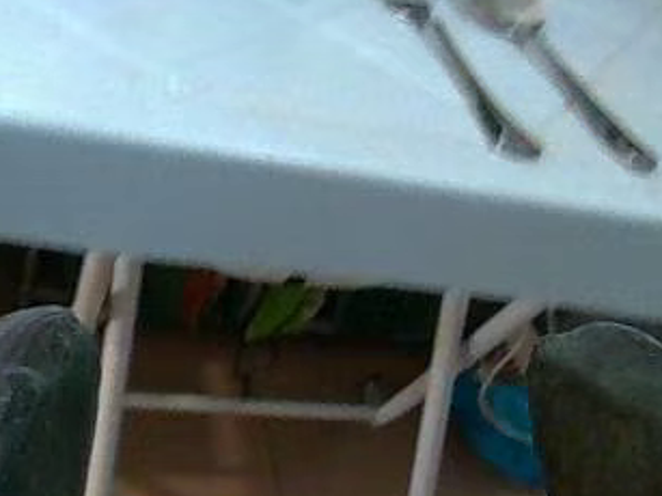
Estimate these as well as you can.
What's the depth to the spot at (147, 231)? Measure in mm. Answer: ~267 millimetres
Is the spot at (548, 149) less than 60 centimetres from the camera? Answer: yes
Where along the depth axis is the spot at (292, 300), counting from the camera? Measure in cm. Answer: ~124.7 centimetres
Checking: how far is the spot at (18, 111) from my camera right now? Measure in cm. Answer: ~24.3 centimetres
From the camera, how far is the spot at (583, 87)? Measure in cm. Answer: ~39.7 centimetres
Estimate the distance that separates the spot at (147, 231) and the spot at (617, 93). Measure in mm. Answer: ~231 millimetres
